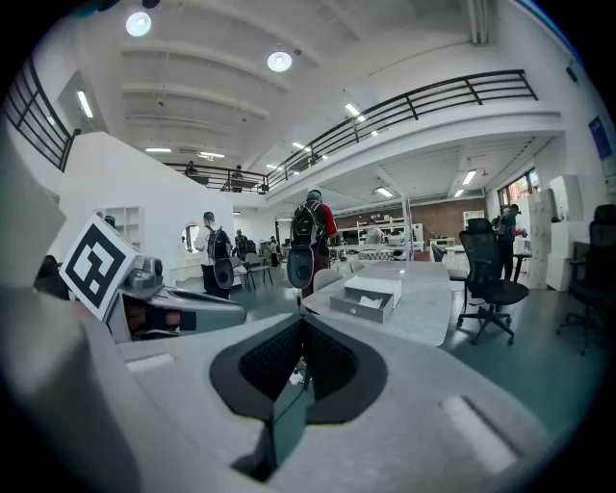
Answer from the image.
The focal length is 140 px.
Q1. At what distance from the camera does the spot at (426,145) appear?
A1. approx. 1.65 meters

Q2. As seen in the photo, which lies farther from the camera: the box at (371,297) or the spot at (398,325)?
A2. the box at (371,297)

